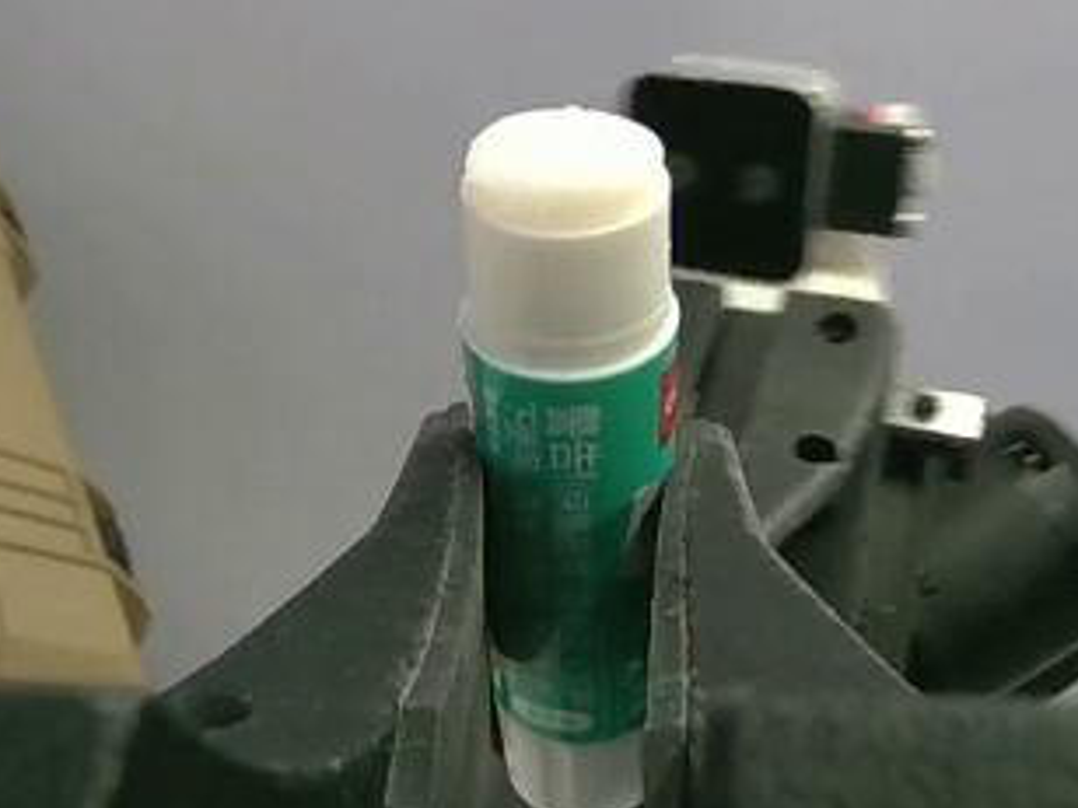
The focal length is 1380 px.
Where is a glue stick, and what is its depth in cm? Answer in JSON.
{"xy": [568, 253], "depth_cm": 11.2}
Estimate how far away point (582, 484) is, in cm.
12.4
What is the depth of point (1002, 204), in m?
0.75
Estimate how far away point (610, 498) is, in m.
0.13
